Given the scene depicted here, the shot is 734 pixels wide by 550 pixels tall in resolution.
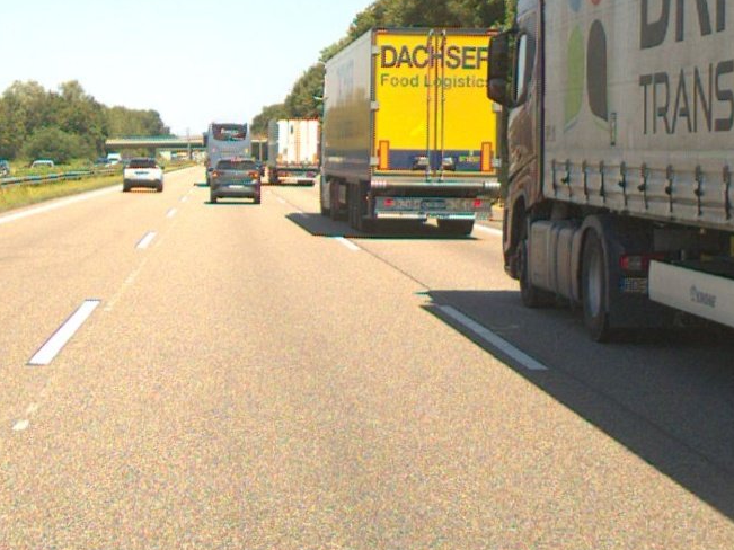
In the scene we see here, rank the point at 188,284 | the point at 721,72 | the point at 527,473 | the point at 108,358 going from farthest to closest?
the point at 188,284 > the point at 108,358 > the point at 721,72 > the point at 527,473

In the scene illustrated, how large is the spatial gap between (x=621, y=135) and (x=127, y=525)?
8096mm

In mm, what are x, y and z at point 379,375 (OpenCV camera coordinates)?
(80, 684, 13081)

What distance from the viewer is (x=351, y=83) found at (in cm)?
4161

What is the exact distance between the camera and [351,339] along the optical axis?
51.1 ft

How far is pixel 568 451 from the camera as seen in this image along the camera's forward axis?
9831mm

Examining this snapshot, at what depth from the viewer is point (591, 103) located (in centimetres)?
1600

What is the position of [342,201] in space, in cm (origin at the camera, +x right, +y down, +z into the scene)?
(-61, -172, 4431)

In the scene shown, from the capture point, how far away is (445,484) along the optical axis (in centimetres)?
874

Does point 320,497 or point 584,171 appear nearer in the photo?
point 320,497

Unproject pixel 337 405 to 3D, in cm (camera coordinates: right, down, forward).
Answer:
(-19, 78, 1155)

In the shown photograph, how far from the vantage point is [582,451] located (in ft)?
32.3

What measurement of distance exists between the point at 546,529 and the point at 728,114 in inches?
192

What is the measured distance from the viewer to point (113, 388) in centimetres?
1212

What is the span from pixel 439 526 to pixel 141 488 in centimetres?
150

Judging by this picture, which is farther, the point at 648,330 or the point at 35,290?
the point at 35,290

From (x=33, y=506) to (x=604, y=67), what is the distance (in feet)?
28.4

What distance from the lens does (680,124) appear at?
43.0ft

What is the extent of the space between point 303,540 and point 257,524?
40cm

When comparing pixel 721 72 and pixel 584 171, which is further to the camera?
pixel 584 171

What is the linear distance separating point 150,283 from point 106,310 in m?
3.75

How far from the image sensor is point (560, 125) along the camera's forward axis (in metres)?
17.6

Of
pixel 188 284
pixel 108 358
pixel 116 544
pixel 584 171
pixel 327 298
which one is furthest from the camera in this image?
pixel 188 284
